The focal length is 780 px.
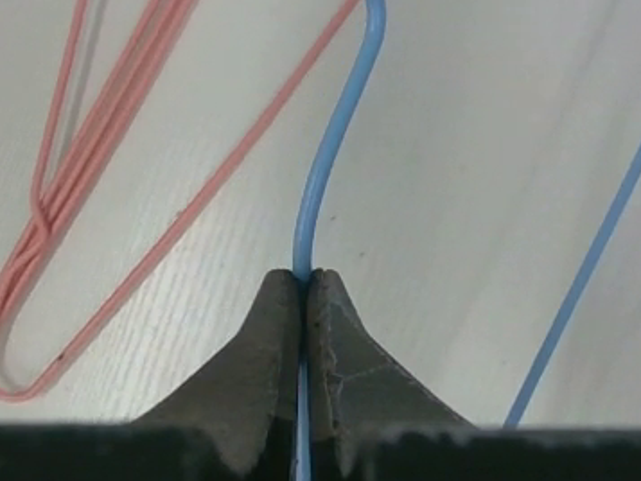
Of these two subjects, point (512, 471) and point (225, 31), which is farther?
point (225, 31)

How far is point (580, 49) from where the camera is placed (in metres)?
0.334

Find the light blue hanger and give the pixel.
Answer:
[322, 167]

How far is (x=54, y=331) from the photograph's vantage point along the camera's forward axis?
14.12 inches

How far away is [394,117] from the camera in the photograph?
0.344m

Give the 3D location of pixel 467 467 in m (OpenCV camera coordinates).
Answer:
(0.006, 0.010, 0.034)

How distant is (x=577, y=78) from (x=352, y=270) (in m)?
0.128

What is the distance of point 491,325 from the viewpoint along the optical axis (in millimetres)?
332

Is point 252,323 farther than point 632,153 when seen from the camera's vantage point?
No

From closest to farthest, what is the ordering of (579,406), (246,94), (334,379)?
1. (334,379)
2. (579,406)
3. (246,94)

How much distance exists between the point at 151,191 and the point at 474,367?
0.164m

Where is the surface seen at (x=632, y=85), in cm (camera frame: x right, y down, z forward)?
(13.4, -6.7, 33.0)

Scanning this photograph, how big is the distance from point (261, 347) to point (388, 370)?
18mm

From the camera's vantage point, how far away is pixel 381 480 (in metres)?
0.035

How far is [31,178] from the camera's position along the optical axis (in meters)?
0.365

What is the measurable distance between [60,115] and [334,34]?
13.6 cm

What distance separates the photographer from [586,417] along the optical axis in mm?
325

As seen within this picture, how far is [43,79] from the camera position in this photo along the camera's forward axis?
0.368 m
